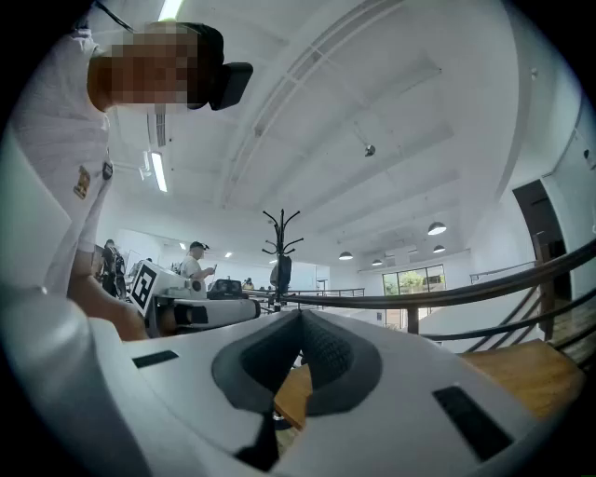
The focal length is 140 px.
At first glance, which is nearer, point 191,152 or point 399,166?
point 191,152

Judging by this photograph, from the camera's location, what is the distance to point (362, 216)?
5115 mm

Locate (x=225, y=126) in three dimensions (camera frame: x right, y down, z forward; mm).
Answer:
(-1457, -2310, 2193)

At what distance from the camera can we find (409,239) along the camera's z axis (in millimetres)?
6105

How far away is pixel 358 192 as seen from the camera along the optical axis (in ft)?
13.862

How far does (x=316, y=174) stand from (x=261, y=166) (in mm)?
1529

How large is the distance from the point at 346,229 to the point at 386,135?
4.250 m

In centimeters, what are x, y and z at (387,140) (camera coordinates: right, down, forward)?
(207.2, -233.2, 253.3)

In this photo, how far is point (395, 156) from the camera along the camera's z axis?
9.475 feet

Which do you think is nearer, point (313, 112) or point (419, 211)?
point (313, 112)

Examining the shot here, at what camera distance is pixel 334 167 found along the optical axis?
348.8 centimetres

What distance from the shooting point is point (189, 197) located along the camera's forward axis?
4.111 metres

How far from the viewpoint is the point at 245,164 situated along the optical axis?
305.7 centimetres

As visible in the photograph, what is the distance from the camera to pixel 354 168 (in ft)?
11.352

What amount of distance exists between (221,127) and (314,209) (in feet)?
12.426

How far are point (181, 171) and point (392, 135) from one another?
5.459 m

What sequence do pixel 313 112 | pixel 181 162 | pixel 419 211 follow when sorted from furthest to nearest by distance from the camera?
pixel 419 211 > pixel 181 162 > pixel 313 112

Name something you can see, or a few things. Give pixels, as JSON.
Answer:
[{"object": "coat stand", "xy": [282, 233]}, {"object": "dark railing", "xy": [467, 293]}]
